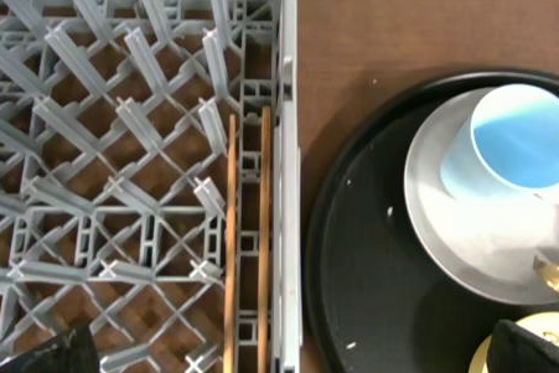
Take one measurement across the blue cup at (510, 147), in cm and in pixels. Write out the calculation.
Physical size ≈ 7.6 cm
Edges: (507, 86), (513, 195)
Size in pixels = √((513 − 507)² + (195 − 86)²) = 109 px
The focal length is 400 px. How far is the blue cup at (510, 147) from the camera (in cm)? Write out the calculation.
Depth = focal length × physical size ÷ size in pixels = 400 × 7.6 ÷ 109 = 27.9 cm
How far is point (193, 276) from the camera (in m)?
0.304
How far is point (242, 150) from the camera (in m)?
0.336
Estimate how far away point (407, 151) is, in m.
0.357
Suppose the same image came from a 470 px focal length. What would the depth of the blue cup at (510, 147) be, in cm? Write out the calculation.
Depth = focal length × physical size ÷ size in pixels = 470 × 7.6 ÷ 109 = 32.8 cm
